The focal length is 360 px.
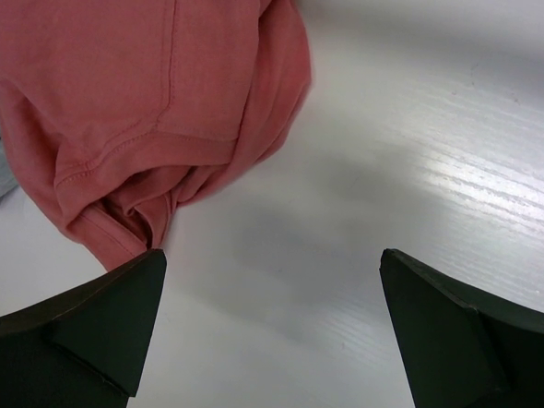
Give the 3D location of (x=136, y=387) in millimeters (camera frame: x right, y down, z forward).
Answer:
(-45, 61, 120)

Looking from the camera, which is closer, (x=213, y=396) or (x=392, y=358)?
(x=392, y=358)

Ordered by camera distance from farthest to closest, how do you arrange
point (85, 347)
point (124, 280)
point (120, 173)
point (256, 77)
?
point (120, 173)
point (256, 77)
point (124, 280)
point (85, 347)

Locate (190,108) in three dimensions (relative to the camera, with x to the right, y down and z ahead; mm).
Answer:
(-44, -52, 197)

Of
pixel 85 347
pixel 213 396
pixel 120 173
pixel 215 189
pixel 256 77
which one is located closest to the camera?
pixel 85 347

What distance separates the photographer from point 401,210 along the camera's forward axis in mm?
212

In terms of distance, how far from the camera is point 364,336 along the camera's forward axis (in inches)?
8.84

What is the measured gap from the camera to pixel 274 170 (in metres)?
0.235

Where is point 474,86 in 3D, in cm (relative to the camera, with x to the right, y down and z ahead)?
(11.1, -6.4, 19.5)

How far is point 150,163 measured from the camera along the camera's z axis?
0.689ft

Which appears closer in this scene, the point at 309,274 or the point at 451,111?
the point at 451,111

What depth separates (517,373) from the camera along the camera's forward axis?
0.065 meters

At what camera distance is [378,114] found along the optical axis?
0.696 ft

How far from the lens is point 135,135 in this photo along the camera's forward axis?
20.6 centimetres

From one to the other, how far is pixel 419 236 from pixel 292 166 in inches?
3.44

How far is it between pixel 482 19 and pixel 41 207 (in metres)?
0.288

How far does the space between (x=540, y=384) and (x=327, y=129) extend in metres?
0.180

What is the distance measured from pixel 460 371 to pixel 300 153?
0.535ft

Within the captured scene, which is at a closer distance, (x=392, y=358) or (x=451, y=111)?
(x=451, y=111)

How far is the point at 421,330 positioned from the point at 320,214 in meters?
0.125

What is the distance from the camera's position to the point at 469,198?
0.200m

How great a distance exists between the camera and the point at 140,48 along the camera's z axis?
200mm

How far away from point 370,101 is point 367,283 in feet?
0.361
